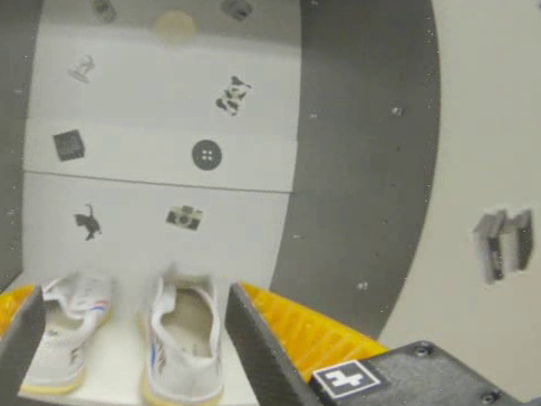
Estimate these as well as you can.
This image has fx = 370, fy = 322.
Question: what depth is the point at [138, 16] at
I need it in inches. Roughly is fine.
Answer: 15in.

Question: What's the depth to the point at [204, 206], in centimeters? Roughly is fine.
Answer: Depth: 45cm.

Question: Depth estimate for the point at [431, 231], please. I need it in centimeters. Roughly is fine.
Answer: That's 22cm.

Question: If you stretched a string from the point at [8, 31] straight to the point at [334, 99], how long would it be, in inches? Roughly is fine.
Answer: 14in

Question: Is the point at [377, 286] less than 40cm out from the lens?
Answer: Yes.

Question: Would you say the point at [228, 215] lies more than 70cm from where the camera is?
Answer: No.

